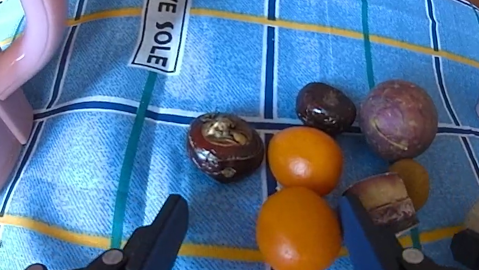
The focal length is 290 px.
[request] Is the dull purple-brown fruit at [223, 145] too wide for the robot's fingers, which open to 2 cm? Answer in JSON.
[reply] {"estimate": true}
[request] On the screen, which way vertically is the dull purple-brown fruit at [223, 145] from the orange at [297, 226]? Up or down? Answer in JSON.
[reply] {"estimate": "up"}
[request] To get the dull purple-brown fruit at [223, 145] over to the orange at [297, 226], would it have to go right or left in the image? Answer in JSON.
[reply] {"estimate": "right"}
